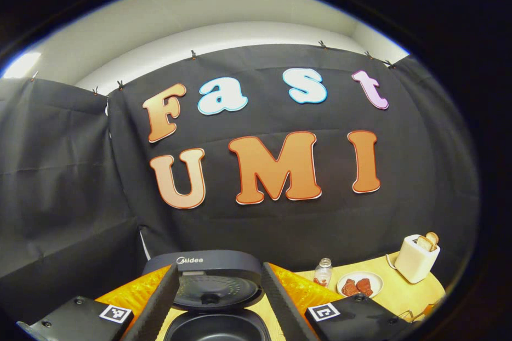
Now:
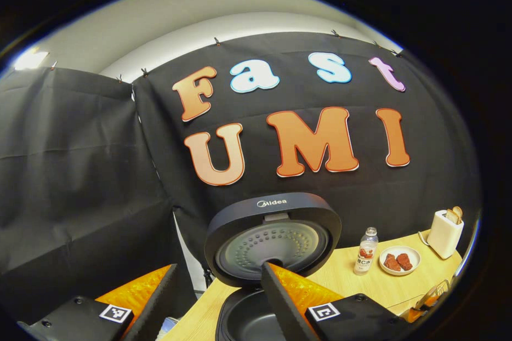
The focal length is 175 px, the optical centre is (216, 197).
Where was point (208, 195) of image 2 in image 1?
[172, 216]
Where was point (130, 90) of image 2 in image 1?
[105, 103]
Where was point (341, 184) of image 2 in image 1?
[302, 211]
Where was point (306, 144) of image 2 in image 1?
[266, 172]
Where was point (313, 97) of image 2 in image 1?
[280, 120]
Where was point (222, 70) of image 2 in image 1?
[192, 89]
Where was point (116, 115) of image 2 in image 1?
[88, 131]
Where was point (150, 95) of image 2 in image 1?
[122, 110]
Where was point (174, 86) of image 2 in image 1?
[144, 104]
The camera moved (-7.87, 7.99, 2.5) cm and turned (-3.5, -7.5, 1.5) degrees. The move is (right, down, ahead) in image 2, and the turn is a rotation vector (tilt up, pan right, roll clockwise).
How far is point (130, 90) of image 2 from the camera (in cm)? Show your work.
Same point in image 1: (105, 103)
Lens distortion: too large to triangulate
Depth by eye: about 95.9 cm
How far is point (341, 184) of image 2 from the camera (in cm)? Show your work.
Same point in image 1: (302, 211)
Lens distortion: too large to triangulate
Depth by eye: about 60.3 cm
